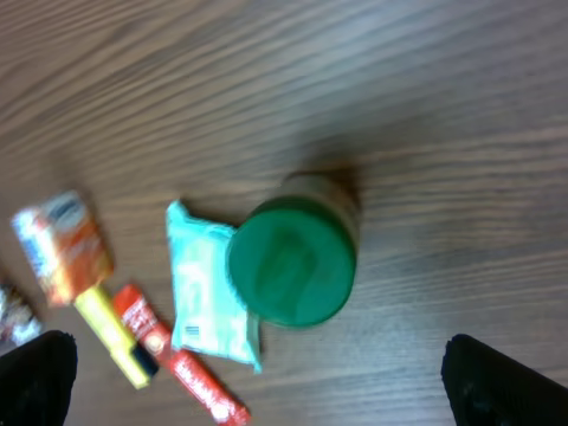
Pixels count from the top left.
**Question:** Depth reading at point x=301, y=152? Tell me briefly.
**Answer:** Somewhere near 0.257 metres.

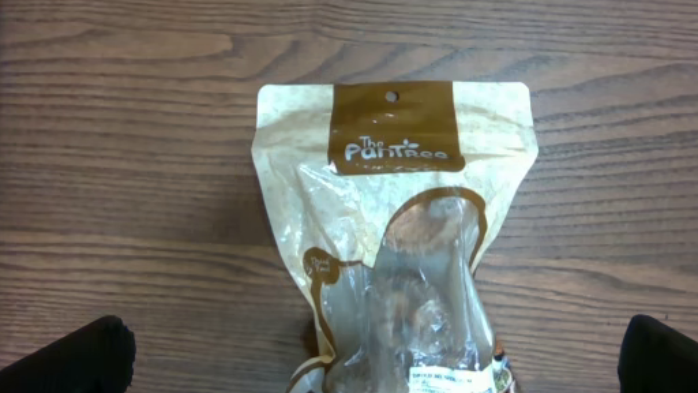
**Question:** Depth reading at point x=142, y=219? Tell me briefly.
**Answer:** Somewhere near 0.265 metres.

